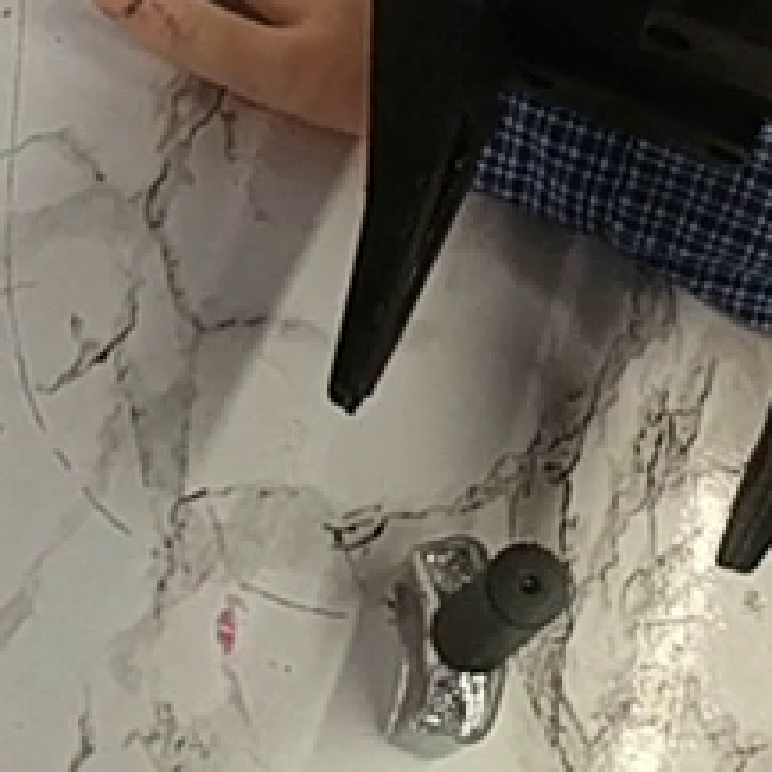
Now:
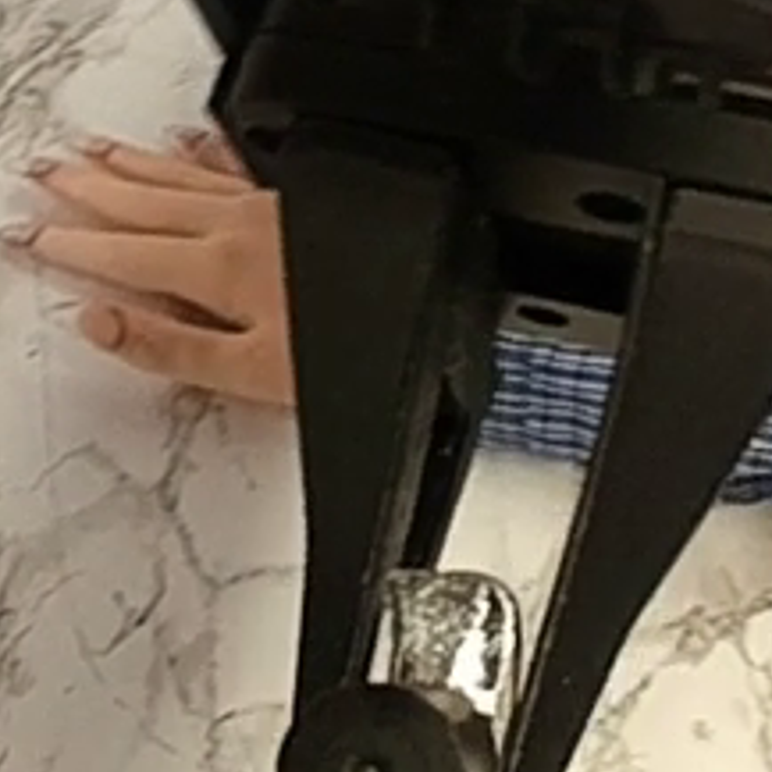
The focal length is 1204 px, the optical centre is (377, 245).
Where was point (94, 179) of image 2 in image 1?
out of view
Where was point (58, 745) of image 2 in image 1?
out of view
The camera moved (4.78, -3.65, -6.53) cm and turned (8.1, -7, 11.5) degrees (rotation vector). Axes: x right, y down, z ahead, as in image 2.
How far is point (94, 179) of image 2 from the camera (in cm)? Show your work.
Match in image 1: out of view, so can't triangulate
Depth by eye ≈ 41.2 cm
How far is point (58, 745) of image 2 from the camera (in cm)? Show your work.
Match in image 1: out of view, so can't triangulate
Depth by eye ≈ 30.3 cm
